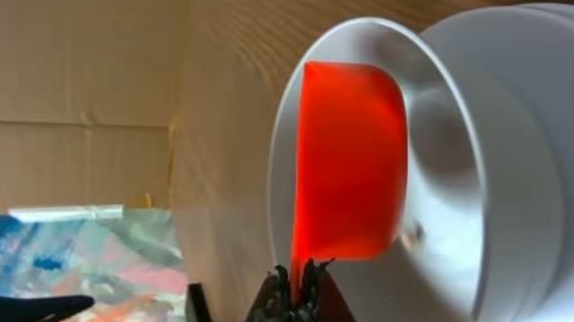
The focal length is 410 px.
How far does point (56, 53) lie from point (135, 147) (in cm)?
24.4

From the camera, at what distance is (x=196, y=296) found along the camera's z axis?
65.9cm

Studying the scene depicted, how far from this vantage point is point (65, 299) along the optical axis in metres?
0.262

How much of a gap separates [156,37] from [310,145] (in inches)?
32.17

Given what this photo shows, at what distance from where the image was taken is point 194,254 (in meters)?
0.720

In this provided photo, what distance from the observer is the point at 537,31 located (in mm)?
121

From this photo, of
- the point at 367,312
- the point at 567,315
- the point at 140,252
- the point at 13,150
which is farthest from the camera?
the point at 140,252

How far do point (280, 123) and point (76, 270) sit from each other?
3.319ft

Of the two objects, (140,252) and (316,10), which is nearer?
(316,10)

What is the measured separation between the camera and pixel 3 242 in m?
0.907

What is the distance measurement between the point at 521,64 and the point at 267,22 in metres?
0.334

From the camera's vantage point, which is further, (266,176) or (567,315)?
(266,176)

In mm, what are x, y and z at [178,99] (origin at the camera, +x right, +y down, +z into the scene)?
(-231, -132, 877)

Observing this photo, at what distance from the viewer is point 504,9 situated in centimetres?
13.2

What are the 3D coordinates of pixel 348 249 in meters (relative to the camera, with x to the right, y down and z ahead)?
(0.015, 0.021, 0.099)

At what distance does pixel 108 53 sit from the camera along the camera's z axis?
31.84 inches

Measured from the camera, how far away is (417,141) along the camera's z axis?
0.161 m

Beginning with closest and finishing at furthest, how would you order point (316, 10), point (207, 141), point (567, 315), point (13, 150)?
point (567, 315) → point (316, 10) → point (207, 141) → point (13, 150)

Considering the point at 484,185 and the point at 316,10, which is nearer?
the point at 484,185

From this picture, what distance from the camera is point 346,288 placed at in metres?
0.173

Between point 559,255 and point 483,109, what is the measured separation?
0.167 feet

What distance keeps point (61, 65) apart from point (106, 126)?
0.147m

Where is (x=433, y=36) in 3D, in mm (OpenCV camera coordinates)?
(56, -48, 157)
